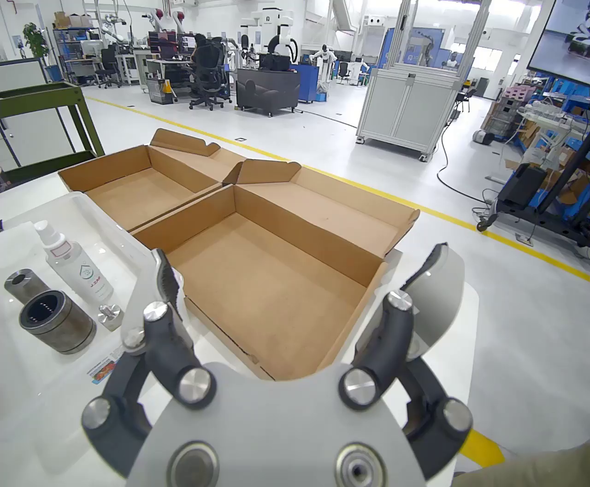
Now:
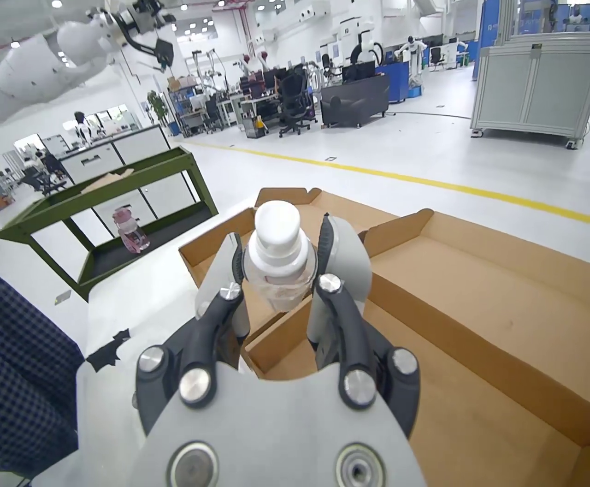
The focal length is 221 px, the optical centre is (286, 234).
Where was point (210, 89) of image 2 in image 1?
[109, 37]
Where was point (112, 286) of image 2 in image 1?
out of view
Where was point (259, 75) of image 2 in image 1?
[171, 36]
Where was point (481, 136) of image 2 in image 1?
[363, 143]
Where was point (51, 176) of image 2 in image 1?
out of view
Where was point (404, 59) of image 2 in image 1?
[317, 64]
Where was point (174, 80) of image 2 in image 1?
[63, 16]
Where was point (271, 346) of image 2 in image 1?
[155, 237]
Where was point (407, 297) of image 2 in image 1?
[267, 205]
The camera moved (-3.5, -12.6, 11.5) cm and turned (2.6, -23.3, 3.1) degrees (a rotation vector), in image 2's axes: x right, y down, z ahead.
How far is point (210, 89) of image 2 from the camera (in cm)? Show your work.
Match in image 1: (109, 37)
Lens distortion: too large to triangulate
Depth by eye ≈ 551.4 cm
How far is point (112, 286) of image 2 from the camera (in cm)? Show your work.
Match in image 1: out of view, so can't triangulate
Depth by eye ≈ 58.2 cm
